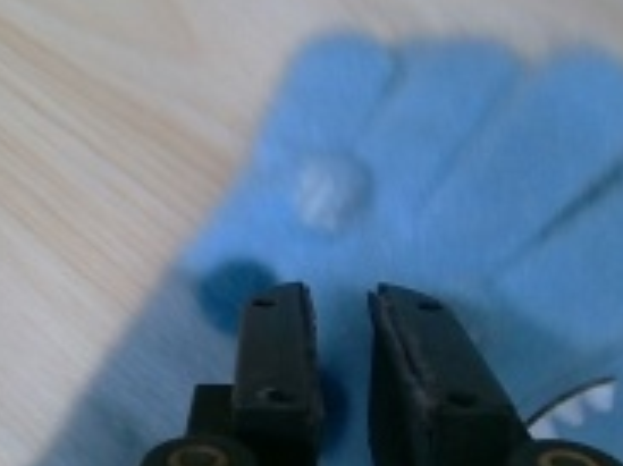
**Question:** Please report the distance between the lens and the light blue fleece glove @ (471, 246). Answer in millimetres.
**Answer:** It's 98 mm away.

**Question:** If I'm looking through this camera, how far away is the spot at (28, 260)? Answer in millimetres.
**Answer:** Depth: 147 mm.

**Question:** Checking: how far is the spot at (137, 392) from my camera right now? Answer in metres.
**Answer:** That's 0.119 m.

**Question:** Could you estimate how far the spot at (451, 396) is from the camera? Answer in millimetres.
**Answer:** 71 mm.

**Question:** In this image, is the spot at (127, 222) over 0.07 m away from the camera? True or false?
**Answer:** true

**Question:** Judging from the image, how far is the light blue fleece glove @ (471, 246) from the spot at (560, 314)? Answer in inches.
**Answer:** 0.6 in or so.

